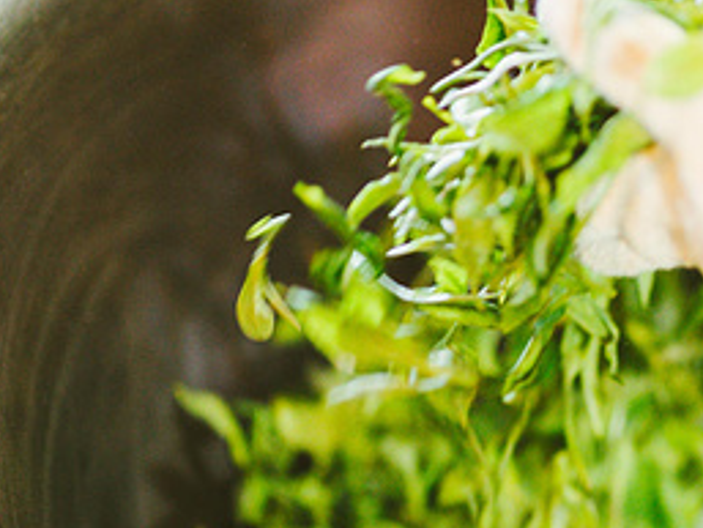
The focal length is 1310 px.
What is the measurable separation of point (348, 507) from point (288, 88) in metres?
0.30

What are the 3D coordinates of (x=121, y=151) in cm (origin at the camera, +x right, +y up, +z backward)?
(-13, 7, -83)

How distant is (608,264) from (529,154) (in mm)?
84

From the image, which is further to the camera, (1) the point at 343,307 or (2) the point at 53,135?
(2) the point at 53,135

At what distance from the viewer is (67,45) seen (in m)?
0.77

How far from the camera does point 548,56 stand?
56 cm

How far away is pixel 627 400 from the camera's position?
3.07ft

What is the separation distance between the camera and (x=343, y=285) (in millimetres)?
643

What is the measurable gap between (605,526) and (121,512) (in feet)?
1.09

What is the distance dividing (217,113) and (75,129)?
11 cm

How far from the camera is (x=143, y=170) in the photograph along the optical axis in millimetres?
845

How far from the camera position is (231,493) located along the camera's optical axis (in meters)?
0.93

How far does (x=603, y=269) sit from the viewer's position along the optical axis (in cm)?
58

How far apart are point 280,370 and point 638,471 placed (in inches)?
10.7

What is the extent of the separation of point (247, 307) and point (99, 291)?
0.26 metres

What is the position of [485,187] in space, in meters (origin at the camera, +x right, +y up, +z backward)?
(0.06, 0.03, -0.56)

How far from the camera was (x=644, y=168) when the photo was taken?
53 centimetres

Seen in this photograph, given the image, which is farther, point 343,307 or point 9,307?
point 9,307

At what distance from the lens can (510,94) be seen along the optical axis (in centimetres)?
59

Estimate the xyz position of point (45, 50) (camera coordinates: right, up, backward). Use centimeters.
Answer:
(-16, 12, -76)

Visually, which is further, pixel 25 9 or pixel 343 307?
pixel 25 9
